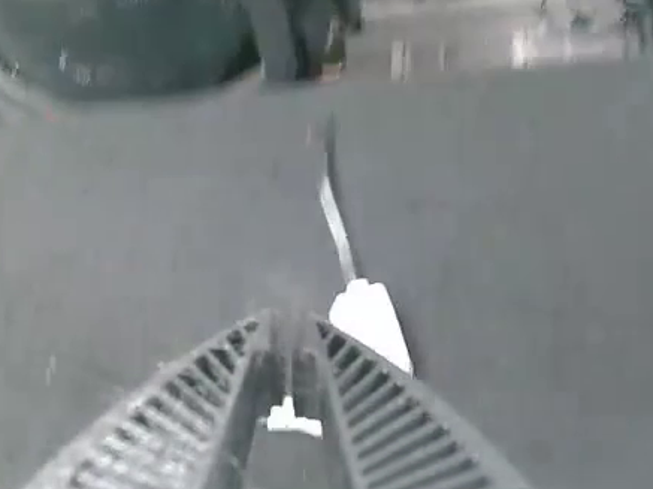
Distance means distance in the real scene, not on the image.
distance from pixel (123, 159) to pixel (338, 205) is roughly 0.152m
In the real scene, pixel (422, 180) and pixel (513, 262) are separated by 0.070m, point to point.
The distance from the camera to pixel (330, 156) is 0.408m.
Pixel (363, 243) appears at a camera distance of 0.380m.
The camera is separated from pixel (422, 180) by 0.385m.
